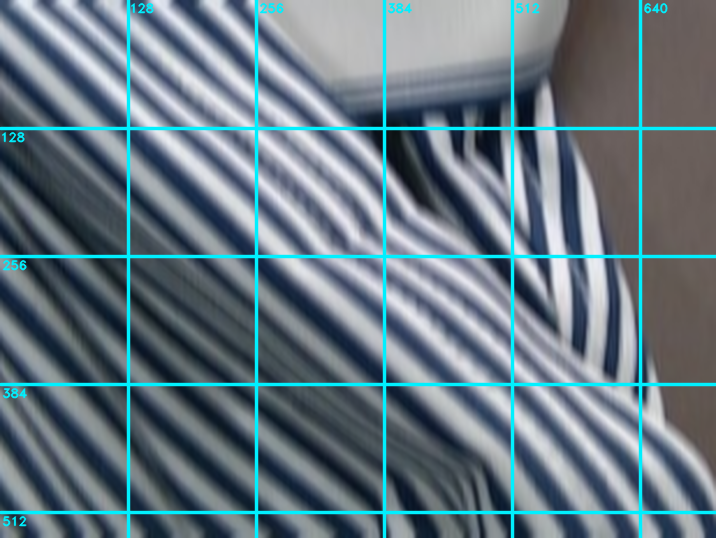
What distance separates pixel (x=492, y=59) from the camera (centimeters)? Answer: Approximately 16.9 centimeters
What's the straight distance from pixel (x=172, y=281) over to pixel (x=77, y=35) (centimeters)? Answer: Approximately 4.1 centimeters
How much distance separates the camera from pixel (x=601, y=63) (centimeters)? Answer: Approximately 17.9 centimeters
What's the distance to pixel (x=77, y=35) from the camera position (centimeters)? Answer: Approximately 16.7 centimeters
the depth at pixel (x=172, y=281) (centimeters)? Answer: Approximately 16.2 centimeters
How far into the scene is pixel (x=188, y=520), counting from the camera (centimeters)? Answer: Approximately 16.1 centimeters
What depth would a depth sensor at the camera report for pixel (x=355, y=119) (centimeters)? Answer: Approximately 17.2 centimeters
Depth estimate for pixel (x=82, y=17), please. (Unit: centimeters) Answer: Approximately 16.9 centimeters
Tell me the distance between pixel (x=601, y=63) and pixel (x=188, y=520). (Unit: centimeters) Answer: Approximately 9.9 centimeters
